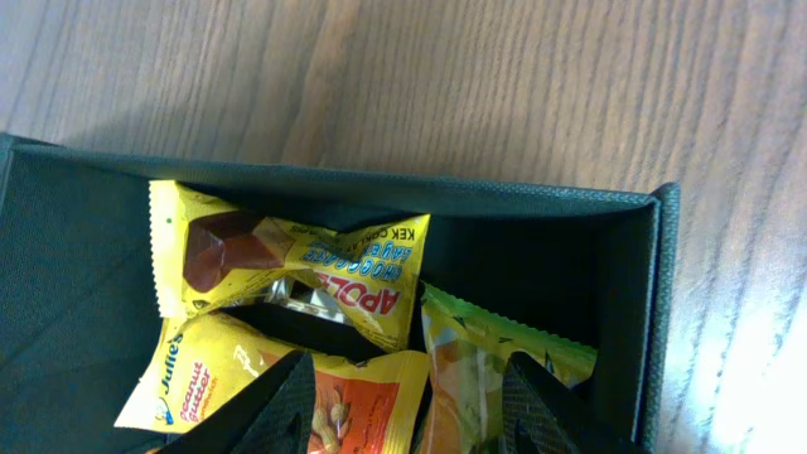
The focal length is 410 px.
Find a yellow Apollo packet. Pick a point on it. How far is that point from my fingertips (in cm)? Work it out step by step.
Where the fingertips would meet: at (402, 372), depth ≈ 9.5 cm
Yellow Apollo packet: at (225, 250), depth ≈ 14.3 cm
Ahead = object depth − fingertip depth = 14.3 − 9.5 = 4.8 cm
Right of the fingertips ≈ -6.3 cm
Down from the fingertips ≈ -2.6 cm
Straight-line distance = √(ahead² + right² + down²) = √(4.8² + (-6.3)² + (-2.6)²) = 8.3 cm
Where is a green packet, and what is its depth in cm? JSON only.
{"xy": [472, 336], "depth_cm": 12.1}
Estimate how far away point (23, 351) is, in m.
0.13
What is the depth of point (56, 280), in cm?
13.4
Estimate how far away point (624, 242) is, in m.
0.10
